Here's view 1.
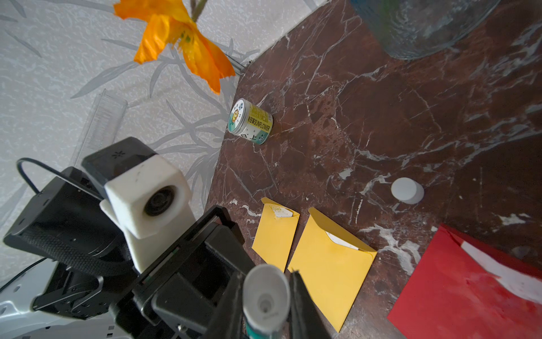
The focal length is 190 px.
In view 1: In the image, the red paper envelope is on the right.
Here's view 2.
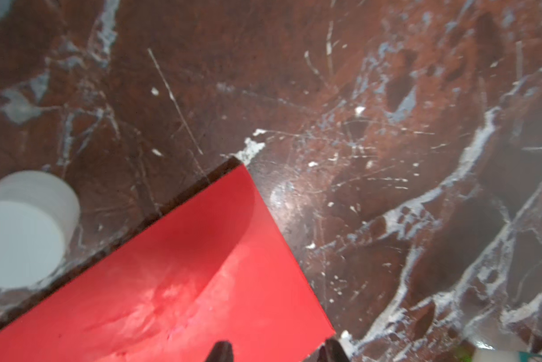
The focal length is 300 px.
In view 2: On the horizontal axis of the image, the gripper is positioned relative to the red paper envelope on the right.
